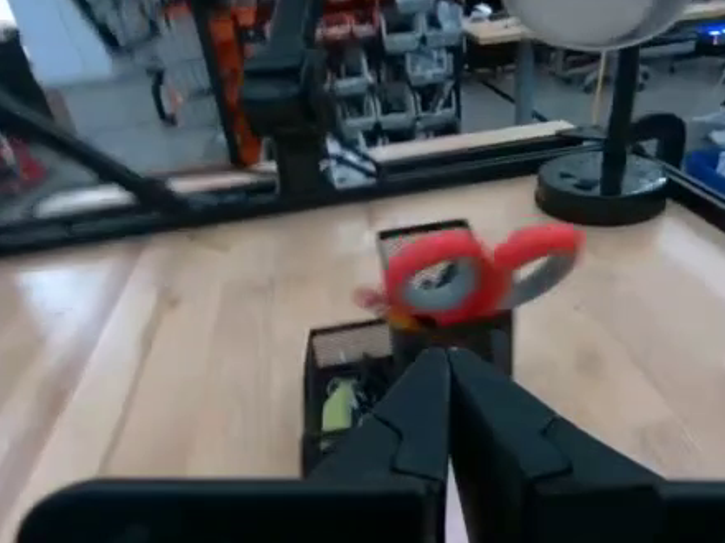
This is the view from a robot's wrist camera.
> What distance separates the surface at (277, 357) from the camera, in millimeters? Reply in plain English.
The surface at (277, 357) is at a depth of 380 millimeters.
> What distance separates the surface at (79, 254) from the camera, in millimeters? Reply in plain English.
The surface at (79, 254) is at a depth of 569 millimeters.
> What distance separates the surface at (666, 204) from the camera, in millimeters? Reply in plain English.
The surface at (666, 204) is at a depth of 496 millimeters.
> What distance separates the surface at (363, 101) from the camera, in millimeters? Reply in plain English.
The surface at (363, 101) is at a depth of 2058 millimeters.
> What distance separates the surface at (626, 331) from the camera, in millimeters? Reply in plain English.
The surface at (626, 331) is at a depth of 355 millimeters.
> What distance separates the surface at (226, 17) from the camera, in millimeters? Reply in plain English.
The surface at (226, 17) is at a depth of 2113 millimeters.
